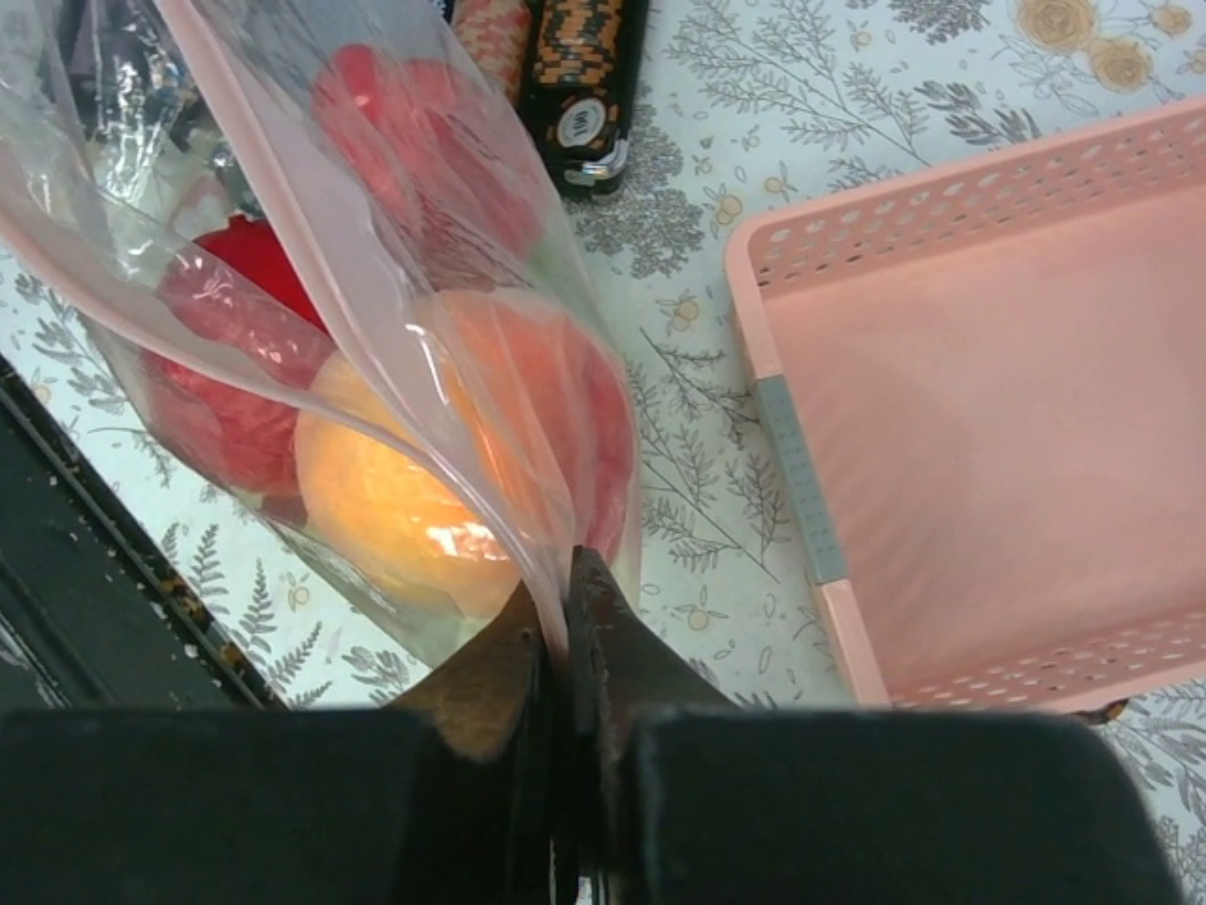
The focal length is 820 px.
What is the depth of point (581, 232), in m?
0.413
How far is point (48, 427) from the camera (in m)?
0.411
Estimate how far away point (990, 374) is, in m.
0.388
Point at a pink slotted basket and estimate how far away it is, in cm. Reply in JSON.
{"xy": [1050, 321], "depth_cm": 39.1}
